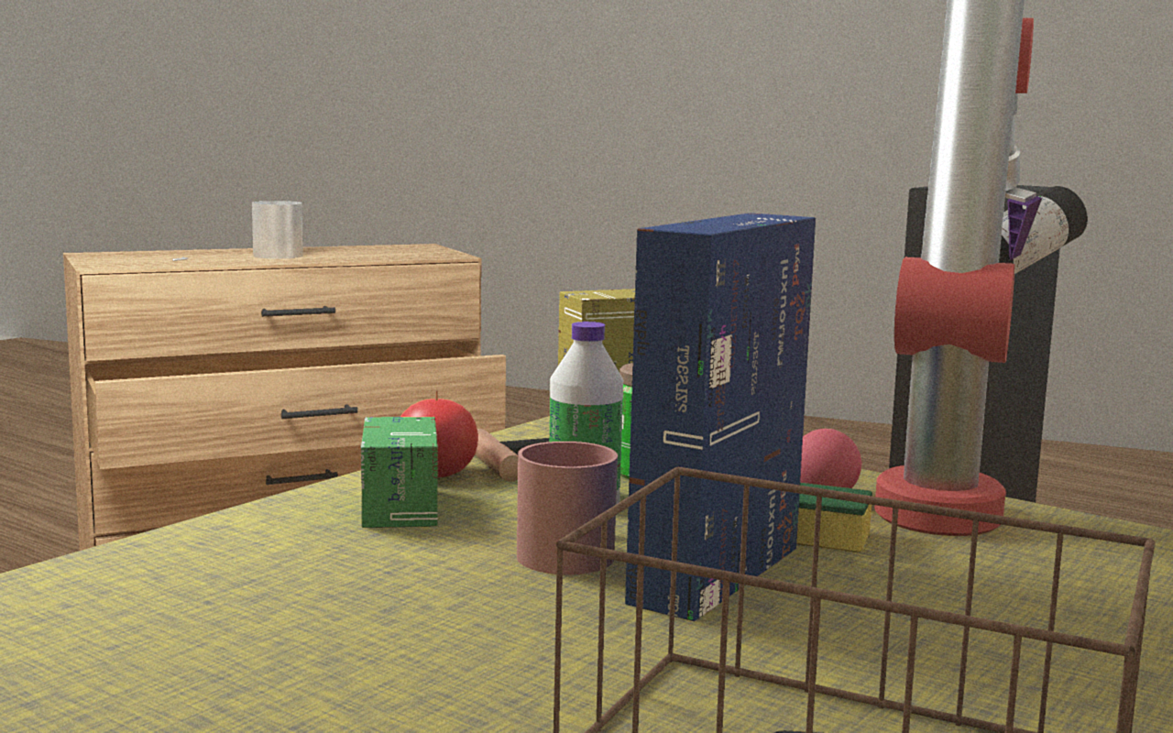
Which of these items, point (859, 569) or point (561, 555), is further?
point (859, 569)

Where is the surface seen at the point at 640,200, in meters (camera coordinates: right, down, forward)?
(0.188, -0.584, 4.581)

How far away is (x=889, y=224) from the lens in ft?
14.16

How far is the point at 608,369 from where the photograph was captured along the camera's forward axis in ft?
3.86

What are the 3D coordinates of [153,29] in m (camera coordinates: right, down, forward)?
(-1.697, -1.320, 5.109)

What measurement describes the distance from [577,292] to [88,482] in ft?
3.82

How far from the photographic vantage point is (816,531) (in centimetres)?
80.8

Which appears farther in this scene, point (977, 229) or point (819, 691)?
point (977, 229)

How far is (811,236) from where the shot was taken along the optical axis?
104.0 cm

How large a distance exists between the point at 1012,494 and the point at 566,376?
73.49 inches

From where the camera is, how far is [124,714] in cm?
77.8

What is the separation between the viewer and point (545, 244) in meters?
4.73

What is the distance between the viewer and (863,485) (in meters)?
1.29

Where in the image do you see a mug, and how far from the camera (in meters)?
(564,503), 1.015 meters

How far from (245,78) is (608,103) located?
1.48 meters

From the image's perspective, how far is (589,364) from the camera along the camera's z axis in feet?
3.84

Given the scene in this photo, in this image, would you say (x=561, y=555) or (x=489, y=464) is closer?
(x=561, y=555)

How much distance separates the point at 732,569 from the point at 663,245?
258 millimetres
